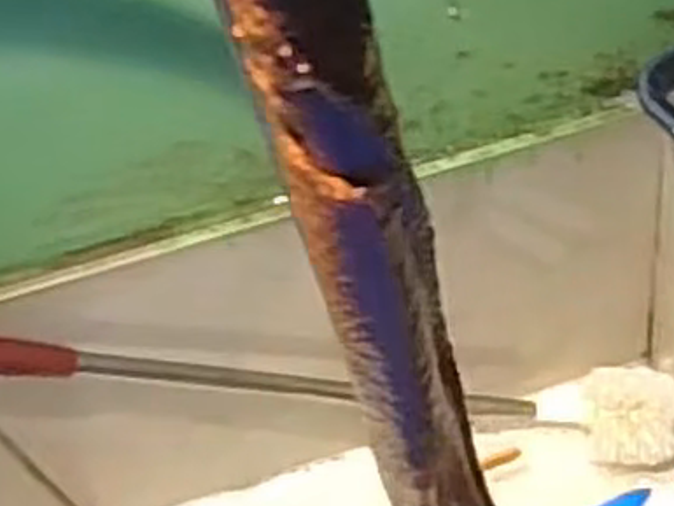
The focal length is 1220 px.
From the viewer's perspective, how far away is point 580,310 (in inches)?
41.45

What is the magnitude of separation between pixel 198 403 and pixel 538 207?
34.9 cm

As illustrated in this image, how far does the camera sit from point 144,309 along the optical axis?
796 mm

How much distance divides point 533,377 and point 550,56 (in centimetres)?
36.5

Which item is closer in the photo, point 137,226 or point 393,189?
point 393,189

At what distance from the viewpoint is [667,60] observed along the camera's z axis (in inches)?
26.88

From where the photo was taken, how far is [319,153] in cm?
32.9

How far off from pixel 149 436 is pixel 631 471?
38.9 cm

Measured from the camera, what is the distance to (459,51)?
27.40 inches

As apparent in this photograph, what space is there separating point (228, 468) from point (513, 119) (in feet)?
1.489

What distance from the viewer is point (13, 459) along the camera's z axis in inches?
36.85

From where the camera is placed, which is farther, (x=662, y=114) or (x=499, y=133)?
(x=499, y=133)

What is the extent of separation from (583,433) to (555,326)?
0.330 ft

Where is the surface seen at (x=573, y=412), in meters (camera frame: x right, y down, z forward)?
(0.193, 0.130, 0.991)

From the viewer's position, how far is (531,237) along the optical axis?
3.624 feet

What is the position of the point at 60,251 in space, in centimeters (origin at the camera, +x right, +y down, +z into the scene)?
(-16.6, -0.2, 77.0)

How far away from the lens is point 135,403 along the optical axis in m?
1.001

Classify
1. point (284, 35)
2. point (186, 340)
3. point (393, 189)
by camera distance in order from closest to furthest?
1. point (284, 35)
2. point (393, 189)
3. point (186, 340)

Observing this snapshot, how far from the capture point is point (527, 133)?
2.468 ft

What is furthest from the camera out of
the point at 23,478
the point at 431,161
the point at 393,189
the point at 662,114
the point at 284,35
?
the point at 23,478

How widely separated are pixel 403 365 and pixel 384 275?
2.67 inches

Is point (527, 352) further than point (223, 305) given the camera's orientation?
Yes

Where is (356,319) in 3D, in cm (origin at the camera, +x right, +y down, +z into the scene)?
(0.7, 2.2, 41.3)
